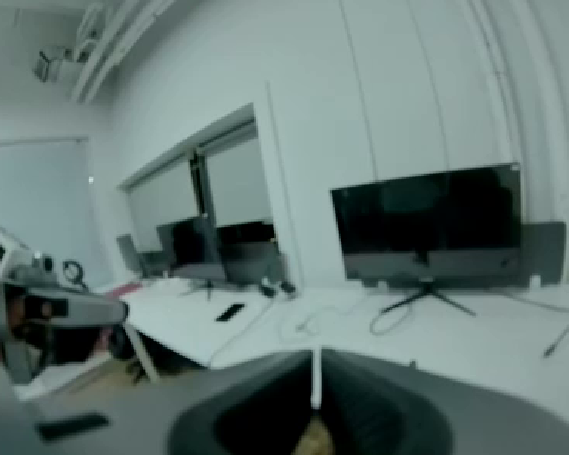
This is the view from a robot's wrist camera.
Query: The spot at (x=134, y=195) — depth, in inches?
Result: 98.7 in
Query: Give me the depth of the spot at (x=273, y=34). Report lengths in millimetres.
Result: 1084 mm
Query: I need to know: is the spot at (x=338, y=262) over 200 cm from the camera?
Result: no
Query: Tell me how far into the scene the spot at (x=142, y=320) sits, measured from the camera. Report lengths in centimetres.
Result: 116.3 cm
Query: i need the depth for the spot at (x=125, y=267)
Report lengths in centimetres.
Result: 248.1 cm
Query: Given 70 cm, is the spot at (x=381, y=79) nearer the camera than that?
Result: no
